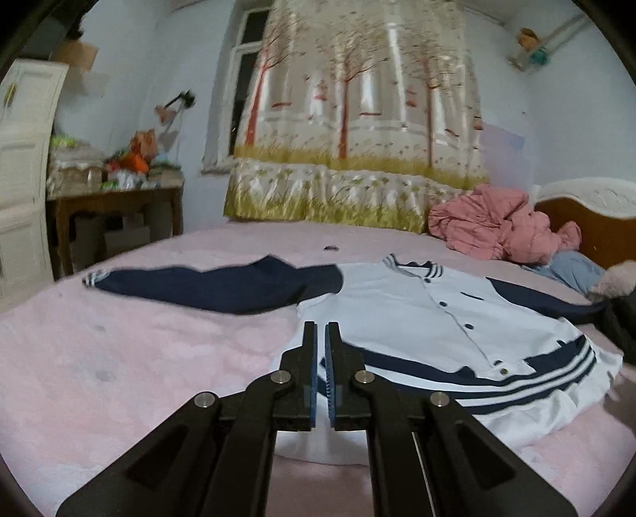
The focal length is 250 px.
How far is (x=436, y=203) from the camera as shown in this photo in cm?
127.6

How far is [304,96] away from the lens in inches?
44.75

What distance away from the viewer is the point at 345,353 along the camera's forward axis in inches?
3.64

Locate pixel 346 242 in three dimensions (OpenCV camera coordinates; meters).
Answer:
(0.106, -0.082, 0.899)

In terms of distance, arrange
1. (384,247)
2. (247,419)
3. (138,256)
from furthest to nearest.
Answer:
(384,247) → (138,256) → (247,419)

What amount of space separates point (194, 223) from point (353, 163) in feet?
3.545

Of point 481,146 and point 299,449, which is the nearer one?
point 299,449

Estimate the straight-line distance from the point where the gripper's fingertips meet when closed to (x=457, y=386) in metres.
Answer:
0.188

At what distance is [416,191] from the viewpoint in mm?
1208

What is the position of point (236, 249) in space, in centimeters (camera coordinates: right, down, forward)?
(-24.2, -4.5, 70.2)

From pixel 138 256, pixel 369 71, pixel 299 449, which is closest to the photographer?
pixel 299 449

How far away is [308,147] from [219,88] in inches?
34.63

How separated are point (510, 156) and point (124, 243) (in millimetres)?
2596

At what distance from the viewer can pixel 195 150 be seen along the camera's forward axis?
4.426 ft

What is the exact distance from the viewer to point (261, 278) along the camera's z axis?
0.455 metres

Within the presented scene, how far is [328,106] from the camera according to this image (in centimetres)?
121.2

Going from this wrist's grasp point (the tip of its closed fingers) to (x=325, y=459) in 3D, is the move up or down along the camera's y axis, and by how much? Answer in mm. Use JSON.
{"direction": "down", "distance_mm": 102}

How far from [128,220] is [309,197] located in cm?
118.2

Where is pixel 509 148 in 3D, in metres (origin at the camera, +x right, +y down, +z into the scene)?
(1.327, -0.805, 1.142)

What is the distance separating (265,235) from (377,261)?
0.470 m

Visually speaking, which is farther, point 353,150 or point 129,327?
point 353,150

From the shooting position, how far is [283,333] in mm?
304

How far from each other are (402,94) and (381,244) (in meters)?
0.910

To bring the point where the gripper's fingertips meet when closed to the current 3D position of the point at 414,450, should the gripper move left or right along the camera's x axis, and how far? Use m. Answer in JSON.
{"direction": "right", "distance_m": 0.024}

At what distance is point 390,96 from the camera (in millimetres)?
1093

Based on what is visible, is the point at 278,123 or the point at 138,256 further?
the point at 278,123

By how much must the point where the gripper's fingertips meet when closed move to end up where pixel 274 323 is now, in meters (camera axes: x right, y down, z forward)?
(-0.058, 0.045, 0.192)
